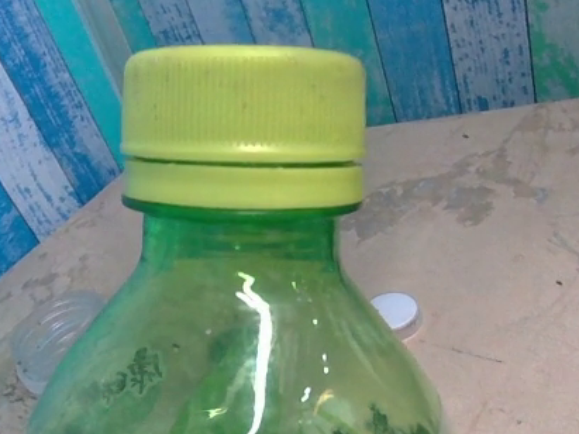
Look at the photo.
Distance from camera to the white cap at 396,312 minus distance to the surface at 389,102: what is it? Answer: -36 centimetres.
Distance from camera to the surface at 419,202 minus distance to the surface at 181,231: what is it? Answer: 43 centimetres.
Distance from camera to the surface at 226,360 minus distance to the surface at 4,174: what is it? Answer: -62 centimetres.
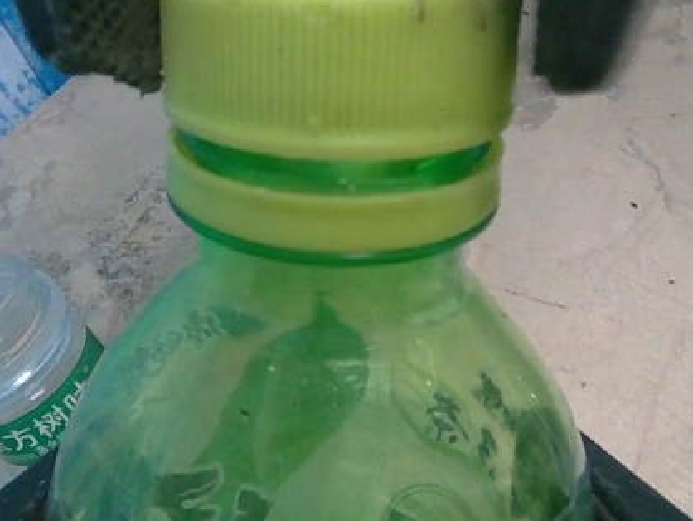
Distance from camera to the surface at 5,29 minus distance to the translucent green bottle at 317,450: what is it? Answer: 61 centimetres.
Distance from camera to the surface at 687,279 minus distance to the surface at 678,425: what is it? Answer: 5 centimetres.
